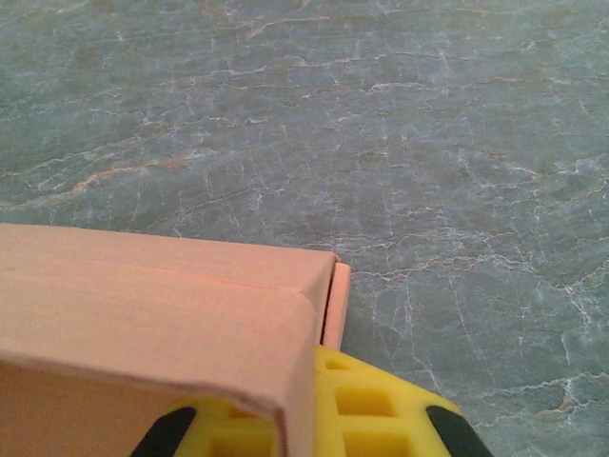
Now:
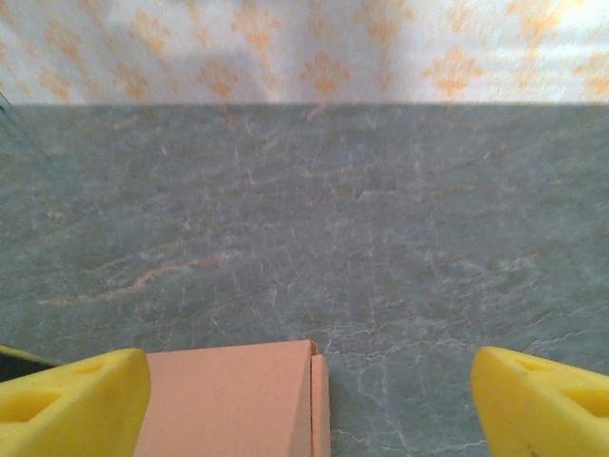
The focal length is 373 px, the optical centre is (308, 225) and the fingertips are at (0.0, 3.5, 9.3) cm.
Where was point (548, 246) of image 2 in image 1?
out of view
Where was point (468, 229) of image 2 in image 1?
[512, 127]
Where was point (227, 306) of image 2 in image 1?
[196, 214]
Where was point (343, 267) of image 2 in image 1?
[351, 168]
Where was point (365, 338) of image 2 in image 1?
[381, 253]
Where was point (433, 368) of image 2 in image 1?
[473, 291]
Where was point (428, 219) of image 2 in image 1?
[459, 115]
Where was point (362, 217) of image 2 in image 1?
[373, 112]
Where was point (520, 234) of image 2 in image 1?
[580, 132]
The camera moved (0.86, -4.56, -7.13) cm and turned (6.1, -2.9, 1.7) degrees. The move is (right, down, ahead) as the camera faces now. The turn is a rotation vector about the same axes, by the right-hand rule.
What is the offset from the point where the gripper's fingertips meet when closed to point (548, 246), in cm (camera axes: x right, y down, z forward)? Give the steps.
Match in image 1: out of view, so can't triangulate
Depth by eye ≈ 28.6 cm
Right of the camera ≈ 18.6 cm
Down from the camera ≈ 1.6 cm
Offset = (right, down, depth) - fingertips = (18.6, 1.6, 28.6) - (0.0, 3.5, 9.3) = (18.6, -1.9, 19.3) cm
Between the fingers? no
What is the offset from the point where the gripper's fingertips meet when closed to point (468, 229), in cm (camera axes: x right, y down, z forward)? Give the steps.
Match in image 1: (512, 127)
Lens distortion: small
Corrected for the turn = (512, 127) rotated by (-6.1, 2.9, -1.7) degrees = (530, 160)
Parallax in y = 160 - 229 = -69 px
Pixels from centre = 160 - 225 = -65 px
Depth = (focal length × move down - pixels from centre × move ahead) / parallax = (373 × (-4.56) - (-65) × (-7.13)) / (-69) = (-1700.88 - 463.45) / (-69) = -2164.33 / (-69) = 31.4 cm
Right of the camera = (x - centre x) × depth / focal length = (468 - 308) × 31.4 / 373 = 13.5 cm
Down from the camera = (y - centre y) × depth / focal length = (229 - 225) × 31.4 / 373 = 0.3 cm
Offset = (right, down, depth) - fingertips = (13.5, 0.3, 31.4) - (0.0, 3.5, 9.3) = (13.5, -3.2, 22.1) cm
Between the fingers? no
